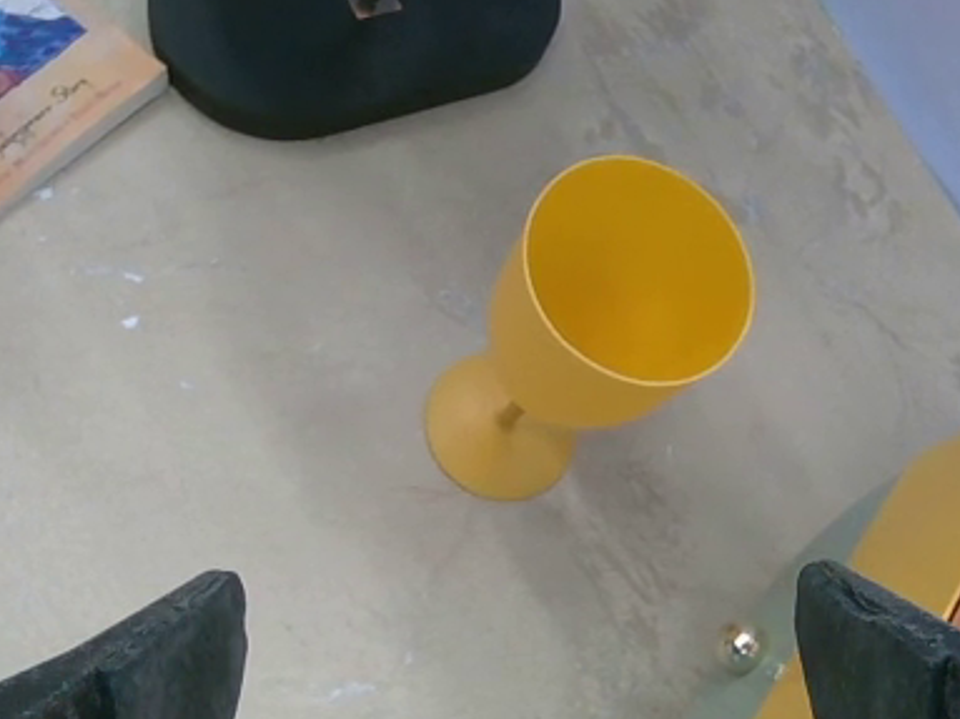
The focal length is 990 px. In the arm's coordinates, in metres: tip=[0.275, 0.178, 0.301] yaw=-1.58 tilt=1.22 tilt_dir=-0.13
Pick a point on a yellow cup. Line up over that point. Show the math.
Yellow cup: at (620, 304)
Going straight down, the gripper lands at: (304, 710)
Offset right in the picture ≈ 0.103 m
Offset up in the picture ≈ 0.149 m
Picture right, in the arm's axes = (cos(yaw), sin(yaw)) = (cos(-1.58), sin(-1.58)) = (-0.009, -1.000)
Picture up, in the arm's axes = (-sin(yaw), cos(yaw)) = (1.000, -0.009)
Move = offset right * picture right + offset up * picture up = 0.103 * (-0.009, -1.000) + 0.149 * (1.000, -0.009) = (0.148, -0.104) m
New position = tip + move = (0.275, 0.178) + (0.148, -0.104) = (0.423, 0.074) m
Length of the move = sqrt(0.148^2 + (-0.104)^2) = 0.181 m
Lined up already (within 0.02 m)? 0.181 >= 0.02, so no
